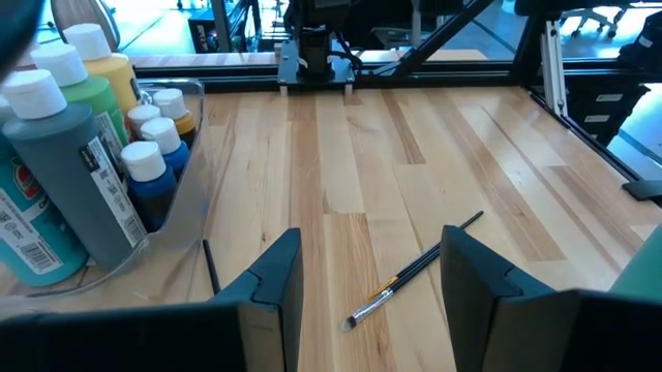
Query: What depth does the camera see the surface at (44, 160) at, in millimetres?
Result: 212 millimetres from the camera.
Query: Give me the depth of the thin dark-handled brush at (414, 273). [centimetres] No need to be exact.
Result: 29 centimetres from the camera.
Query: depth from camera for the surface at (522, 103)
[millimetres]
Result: Close to 530 millimetres.
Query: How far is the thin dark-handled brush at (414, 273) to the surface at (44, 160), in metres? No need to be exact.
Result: I get 0.28 metres.
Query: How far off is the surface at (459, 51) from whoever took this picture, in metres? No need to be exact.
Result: Maybe 0.67 metres.
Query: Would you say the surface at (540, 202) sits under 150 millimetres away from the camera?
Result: No
